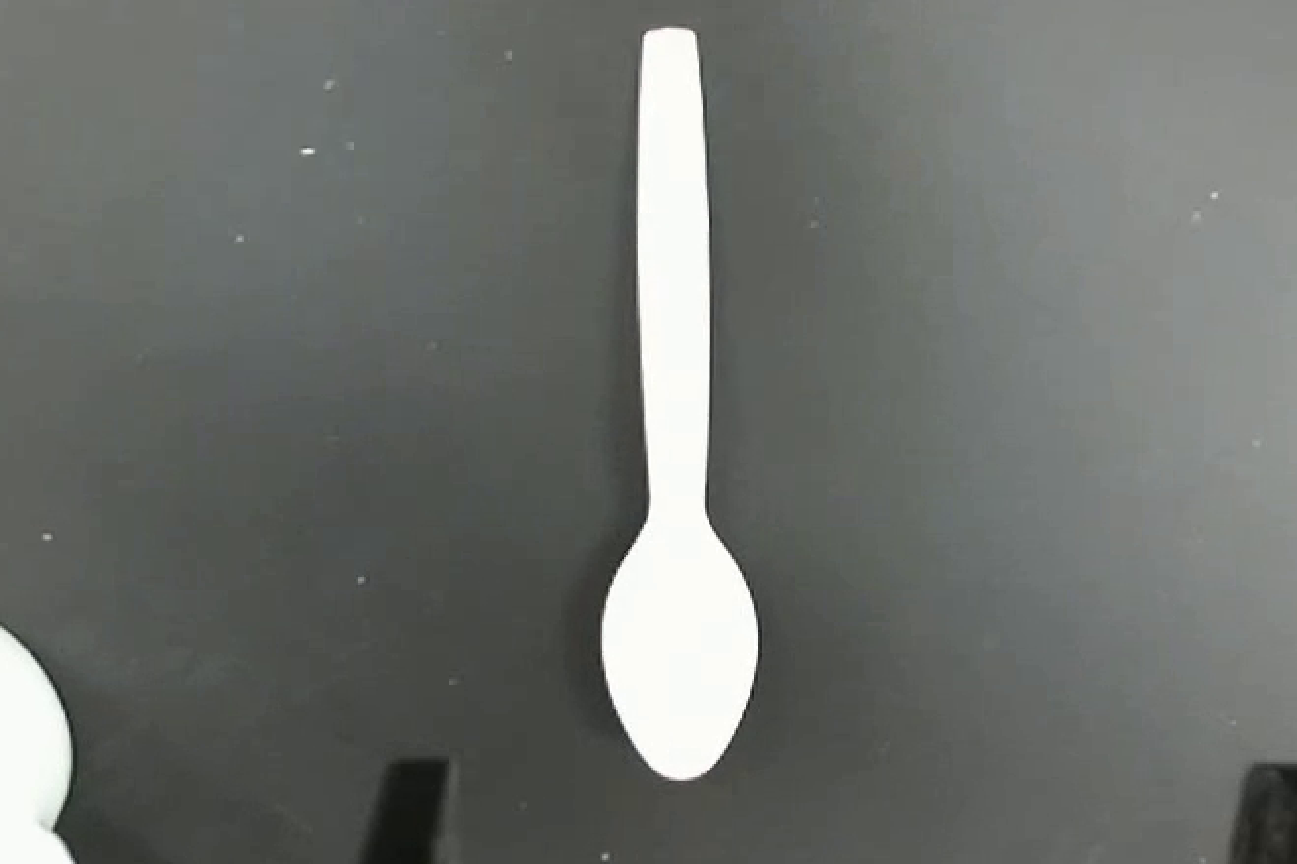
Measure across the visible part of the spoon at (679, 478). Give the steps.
True size ≈ 14.8 cm
Endpoints: (679, 28), (679, 780)
Apparent size = 780 - 28 = 752 px
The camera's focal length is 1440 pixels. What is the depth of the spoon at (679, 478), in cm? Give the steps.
Distance from the camera = focal length · true size / apparent size = 1440 · 14.8 / 752 = 28.3 cm
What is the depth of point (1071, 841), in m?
0.322
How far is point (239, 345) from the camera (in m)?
0.290
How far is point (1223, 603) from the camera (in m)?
0.305
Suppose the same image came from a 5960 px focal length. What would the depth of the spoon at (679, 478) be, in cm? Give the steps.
Distance from the camera = focal length · true size / apparent size = 5960 · 14.8 / 752 = 117.3 cm
